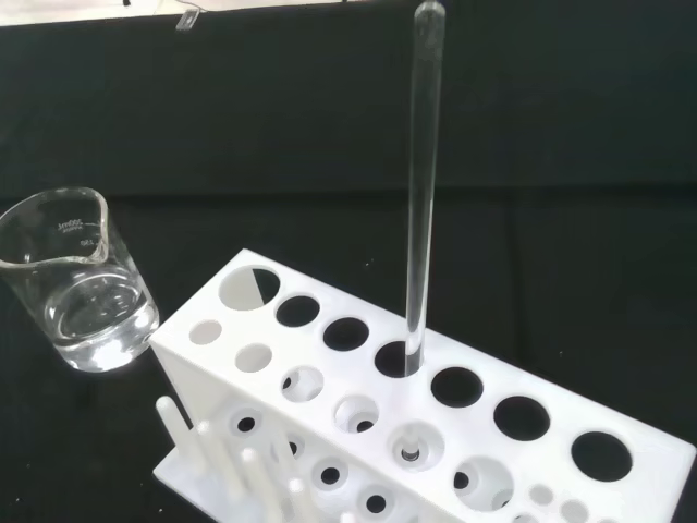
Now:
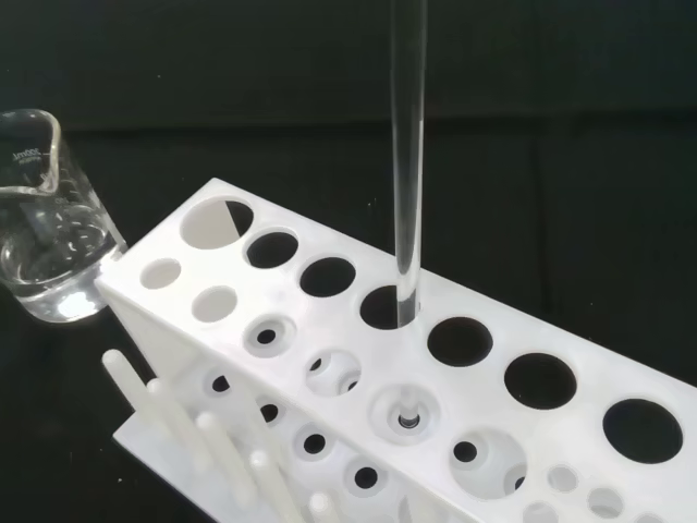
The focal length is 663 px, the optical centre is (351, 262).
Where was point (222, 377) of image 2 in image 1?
[249, 419]
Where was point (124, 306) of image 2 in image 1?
[174, 360]
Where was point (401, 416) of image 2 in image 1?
[404, 451]
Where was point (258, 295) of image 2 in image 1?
[289, 350]
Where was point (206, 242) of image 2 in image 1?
[240, 304]
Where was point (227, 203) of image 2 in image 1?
[253, 270]
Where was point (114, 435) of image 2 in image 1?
[154, 471]
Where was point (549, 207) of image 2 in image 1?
[523, 266]
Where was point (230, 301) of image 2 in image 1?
[266, 355]
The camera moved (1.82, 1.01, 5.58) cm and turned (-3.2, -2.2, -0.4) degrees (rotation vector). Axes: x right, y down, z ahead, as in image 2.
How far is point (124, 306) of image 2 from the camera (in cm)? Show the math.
Match in image 1: (174, 360)
Lens distortion: small
Without the rotation = (174, 360) rotated by (3.2, 2.2, 0.4) degrees = (202, 321)
Shift in x = 202 − 124 = 78 px
Pixels from centre = 202 − 351 = -149 px
Depth = (focal length × move right − pixels from centre × move ahead) ÷ shift = (663 × 1.82 − (-149) × 5.58) ÷ 78 = (1206.66 − (-831.42)) ÷ 78 = 2038.08 ÷ 78 = 26.1 cm
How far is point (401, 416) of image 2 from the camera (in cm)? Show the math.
Match in image 1: (404, 451)
Lens distortion: small
Without the rotation = (404, 451) rotated by (3.2, 2.2, 0.4) degrees = (428, 413)
Shift in x = 428 − 401 = 27 px
Pixels from centre = 428 − 351 = 77 px
Depth = (focal length × move right − pixels from centre × move ahead) ÷ shift = (663 × 1.82 − 77 × 5.58) ÷ 27 = (1206.66 − 429.66) ÷ 27 = 777 ÷ 27 = 28.8 cm
